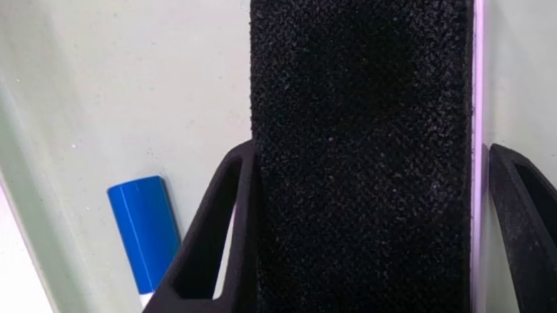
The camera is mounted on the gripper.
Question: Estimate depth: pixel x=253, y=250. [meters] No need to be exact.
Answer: roughly 0.10 meters

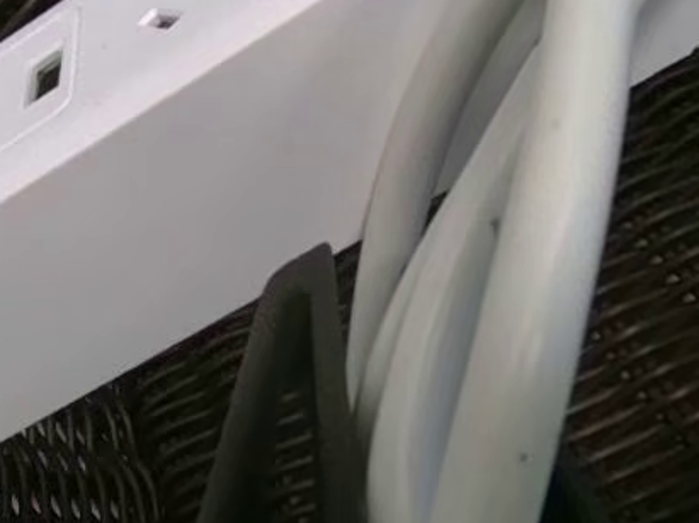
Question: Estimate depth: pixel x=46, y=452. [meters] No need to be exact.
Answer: roughly 0.24 meters

